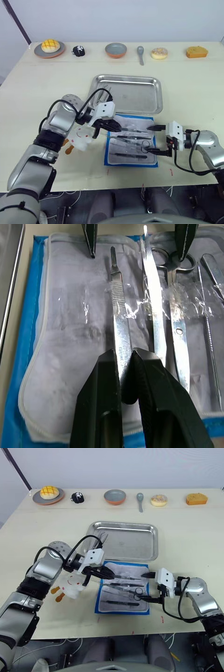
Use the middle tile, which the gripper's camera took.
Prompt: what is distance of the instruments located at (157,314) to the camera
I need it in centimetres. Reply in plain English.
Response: The instruments located at (157,314) appears at a camera distance of 13.1 centimetres.

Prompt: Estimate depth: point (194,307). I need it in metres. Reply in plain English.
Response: Point (194,307) is at a depth of 0.136 metres.

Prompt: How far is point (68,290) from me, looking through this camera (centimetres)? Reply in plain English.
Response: In this image, the depth of point (68,290) is roughly 13.7 centimetres.

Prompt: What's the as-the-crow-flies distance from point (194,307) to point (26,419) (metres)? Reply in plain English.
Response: Measured point to point, point (194,307) and point (26,419) are 0.130 metres apart.

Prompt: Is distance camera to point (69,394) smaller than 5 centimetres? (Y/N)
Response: N.

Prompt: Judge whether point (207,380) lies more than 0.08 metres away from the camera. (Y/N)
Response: Y.

